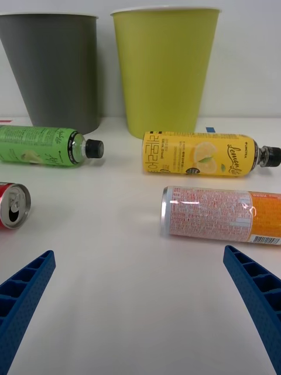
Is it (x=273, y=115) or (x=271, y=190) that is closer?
(x=271, y=190)

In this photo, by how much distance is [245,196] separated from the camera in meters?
0.23

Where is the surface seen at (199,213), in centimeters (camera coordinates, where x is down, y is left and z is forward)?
(2.5, -5.9, 22.6)

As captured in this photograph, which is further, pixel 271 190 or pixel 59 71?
pixel 59 71

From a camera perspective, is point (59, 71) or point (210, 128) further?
point (210, 128)

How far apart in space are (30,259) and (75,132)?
0.22 m

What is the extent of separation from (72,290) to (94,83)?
451mm

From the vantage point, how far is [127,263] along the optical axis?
0.751 feet

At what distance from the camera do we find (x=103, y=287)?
0.677ft

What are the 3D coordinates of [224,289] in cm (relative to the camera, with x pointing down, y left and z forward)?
(9.0, -7.5, 20.2)

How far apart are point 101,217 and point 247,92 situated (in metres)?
0.54

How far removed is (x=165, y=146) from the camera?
339 mm

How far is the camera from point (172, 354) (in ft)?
0.53

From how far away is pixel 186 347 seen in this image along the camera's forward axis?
0.540 ft

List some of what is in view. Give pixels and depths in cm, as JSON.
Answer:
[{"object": "red can", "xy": [12, 205], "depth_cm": 26.1}, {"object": "gray bin", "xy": [56, 64], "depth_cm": 43.2}]

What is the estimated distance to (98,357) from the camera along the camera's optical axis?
160mm

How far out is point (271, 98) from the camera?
1.987ft

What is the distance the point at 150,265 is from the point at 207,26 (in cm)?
39.8
